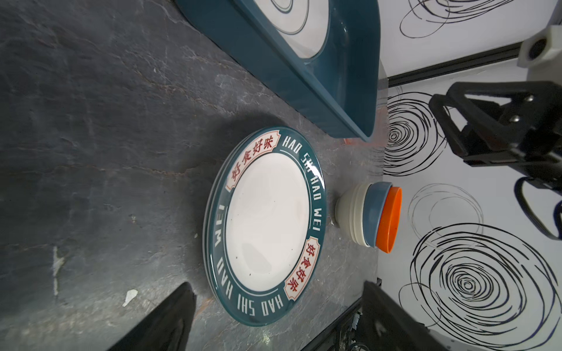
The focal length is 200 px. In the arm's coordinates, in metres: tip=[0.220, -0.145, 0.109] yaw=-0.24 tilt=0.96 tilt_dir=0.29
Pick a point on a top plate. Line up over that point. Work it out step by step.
Top plate: pixel (266, 213)
Spot straight below the gripper: (175, 242)
Gap right in the picture ≈ 0.100 m
Gap up in the picture ≈ 0.007 m
Picture right, in the arm's axes = (cos(yaw), sin(yaw)) = (cos(-0.24), sin(-0.24)) = (0.971, -0.238)
Picture up, in the arm's axes = (-sin(yaw), cos(yaw)) = (0.238, 0.971)
Move = gap right × picture right + gap up × picture up = 0.100 × (0.971, -0.238) + 0.007 × (0.238, 0.971) = (0.099, -0.017) m
Goal = tip + move = (0.220, -0.145) + (0.099, -0.017) = (0.319, -0.162) m
Distance to move = √(0.099² + (-0.017)²) = 0.100 m
Already lined up (within 0.02 m)? 0.100 ≥ 0.02, so no
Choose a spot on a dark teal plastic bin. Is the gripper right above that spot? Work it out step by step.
Dark teal plastic bin: pixel (311, 77)
Spot straight below the gripper: (175, 242)
Gap right in the picture ≈ 0.089 m
Gap up in the picture ≈ 0.134 m
Picture right, in the arm's axes = (cos(yaw), sin(yaw)) = (cos(-0.24), sin(-0.24)) = (0.971, -0.238)
Picture up, in the arm's axes = (-sin(yaw), cos(yaw)) = (0.238, 0.971)
Move = gap right × picture right + gap up × picture up = 0.089 × (0.971, -0.238) + 0.134 × (0.238, 0.971) = (0.118, 0.109) m
Goal = tip + move = (0.220, -0.145) + (0.118, 0.109) = (0.338, -0.036) m
Distance to move = √(0.118² + 0.109²) = 0.161 m
Lined up (within 0.02 m)? 0.161 ≥ 0.02, so no
